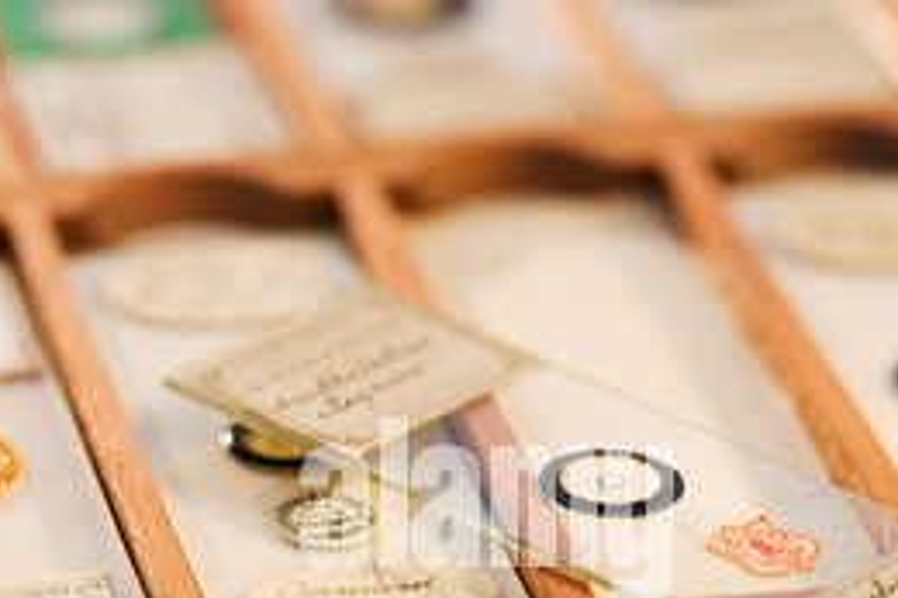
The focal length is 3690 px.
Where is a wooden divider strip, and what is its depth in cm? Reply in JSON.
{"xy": [112, 444], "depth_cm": 29.8}
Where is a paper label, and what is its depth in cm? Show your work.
Pixel: (354, 375)
Edge pixels: (174, 385), (523, 357)
Size in pixels = √((523 - 174)² + (385 - 357)²) = 350 px
Real size ≈ 2.9 cm
Depth = focal length · real size / size in pixels = 3690 · 2.9 / 350 = 30.6 cm
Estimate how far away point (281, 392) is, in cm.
30.1
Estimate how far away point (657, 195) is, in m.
0.351
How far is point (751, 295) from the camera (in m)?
0.326
